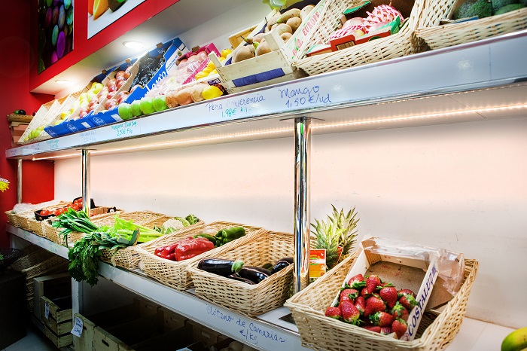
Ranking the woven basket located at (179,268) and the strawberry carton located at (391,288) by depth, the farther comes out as the woven basket.
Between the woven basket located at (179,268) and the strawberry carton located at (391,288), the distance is 0.70 meters.
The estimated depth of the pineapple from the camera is 1.54 meters.
